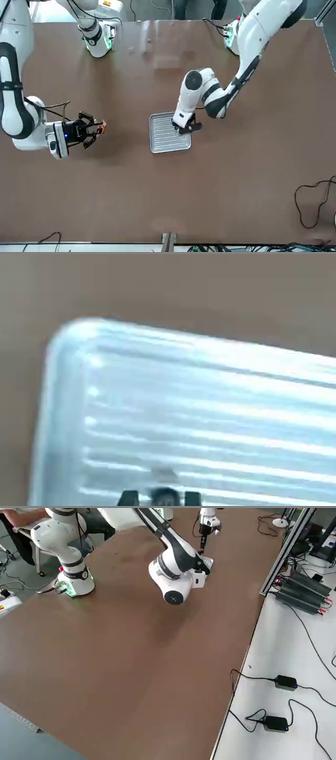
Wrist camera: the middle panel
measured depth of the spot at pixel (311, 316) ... 0.238 m.
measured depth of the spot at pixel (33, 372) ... 0.230 m.
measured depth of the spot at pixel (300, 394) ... 0.238 m.
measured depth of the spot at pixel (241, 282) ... 0.234 m.
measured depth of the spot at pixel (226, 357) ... 0.230 m.
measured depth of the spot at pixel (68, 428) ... 0.224 m.
